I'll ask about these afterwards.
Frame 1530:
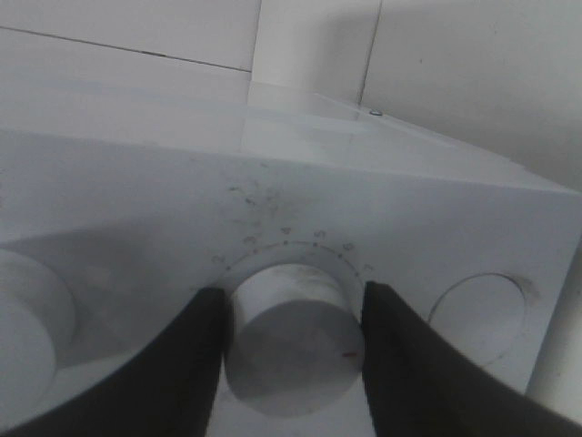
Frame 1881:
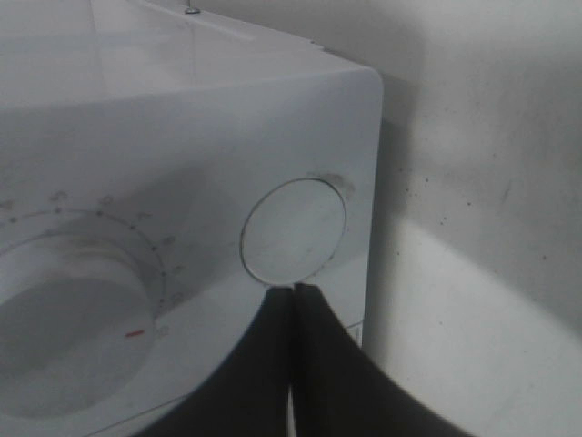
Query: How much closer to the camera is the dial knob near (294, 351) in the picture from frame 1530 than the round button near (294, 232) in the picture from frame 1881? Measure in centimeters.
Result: 2.2
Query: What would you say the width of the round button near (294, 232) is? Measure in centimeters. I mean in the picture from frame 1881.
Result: 3.6
